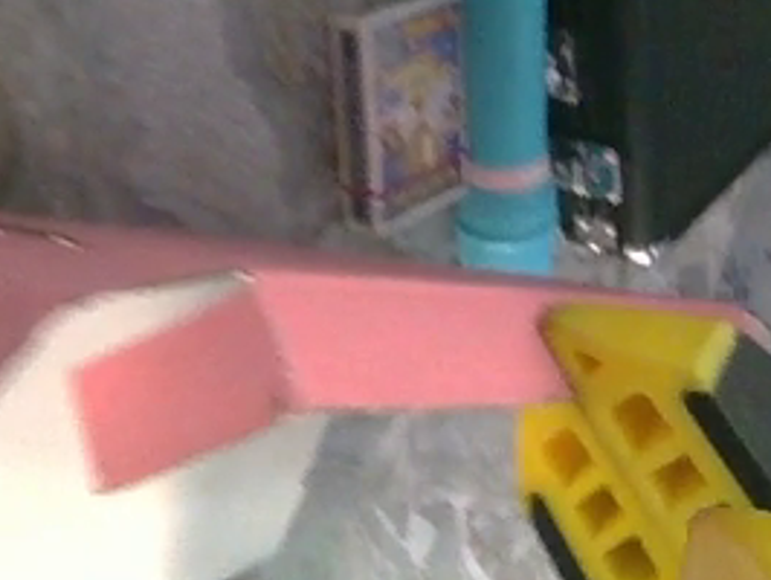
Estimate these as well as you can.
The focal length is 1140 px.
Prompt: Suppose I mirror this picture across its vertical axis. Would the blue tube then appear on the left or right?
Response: left

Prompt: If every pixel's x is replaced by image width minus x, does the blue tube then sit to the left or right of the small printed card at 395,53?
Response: left

